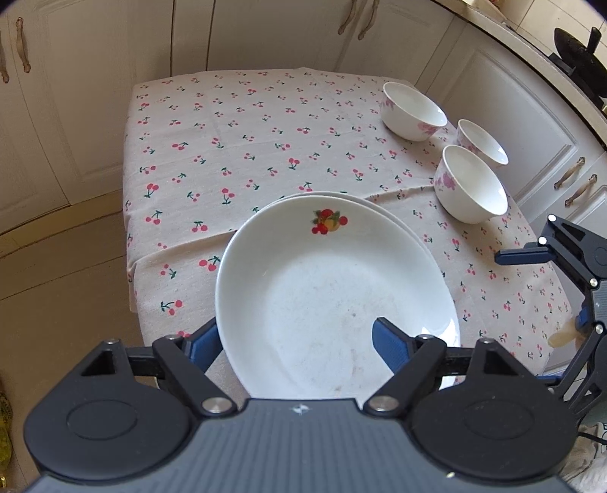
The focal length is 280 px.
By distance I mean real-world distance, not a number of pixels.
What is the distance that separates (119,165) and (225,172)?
606mm

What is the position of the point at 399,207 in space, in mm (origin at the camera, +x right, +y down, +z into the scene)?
(111, -54, 302)

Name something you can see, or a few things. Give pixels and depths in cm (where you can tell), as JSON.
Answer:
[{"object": "top plate", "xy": [333, 288]}, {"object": "cherry-print cloth", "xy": [235, 125], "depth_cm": 30.5}]

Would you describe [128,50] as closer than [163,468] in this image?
No

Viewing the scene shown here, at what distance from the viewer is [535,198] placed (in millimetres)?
620

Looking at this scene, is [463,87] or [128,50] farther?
[463,87]

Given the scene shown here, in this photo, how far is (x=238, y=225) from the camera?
0.24m

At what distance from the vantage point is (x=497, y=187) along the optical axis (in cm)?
30.9

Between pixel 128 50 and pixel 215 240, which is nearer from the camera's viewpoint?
pixel 215 240

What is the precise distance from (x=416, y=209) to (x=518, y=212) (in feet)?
0.87

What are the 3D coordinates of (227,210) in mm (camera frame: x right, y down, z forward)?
(-66, -40, 248)

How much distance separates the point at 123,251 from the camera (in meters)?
0.74

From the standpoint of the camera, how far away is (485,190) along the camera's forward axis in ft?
1.06

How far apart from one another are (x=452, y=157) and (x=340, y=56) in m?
0.56

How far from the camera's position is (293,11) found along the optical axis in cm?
48.3

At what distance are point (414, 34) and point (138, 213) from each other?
0.93 metres

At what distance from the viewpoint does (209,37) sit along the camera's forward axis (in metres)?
0.47

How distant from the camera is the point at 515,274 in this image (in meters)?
0.31
